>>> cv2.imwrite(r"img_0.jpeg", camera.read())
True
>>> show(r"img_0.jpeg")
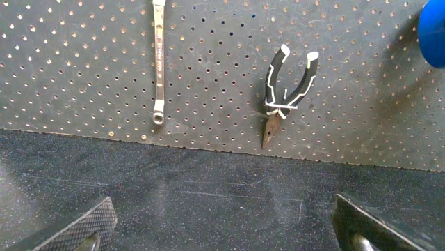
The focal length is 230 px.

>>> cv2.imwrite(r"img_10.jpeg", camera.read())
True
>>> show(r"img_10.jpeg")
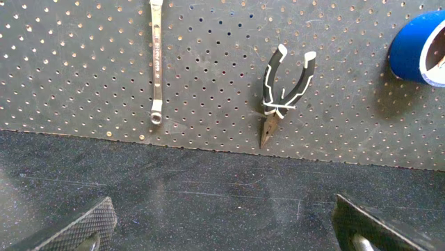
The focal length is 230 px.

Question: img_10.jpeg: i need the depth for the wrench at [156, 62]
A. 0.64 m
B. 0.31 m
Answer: B.

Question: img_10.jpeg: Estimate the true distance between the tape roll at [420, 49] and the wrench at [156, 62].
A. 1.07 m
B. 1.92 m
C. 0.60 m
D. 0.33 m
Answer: D.

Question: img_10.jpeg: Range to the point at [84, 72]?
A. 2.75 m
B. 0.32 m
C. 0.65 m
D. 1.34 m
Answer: B.

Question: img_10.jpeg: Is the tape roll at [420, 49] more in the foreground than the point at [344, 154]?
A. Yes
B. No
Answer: A.

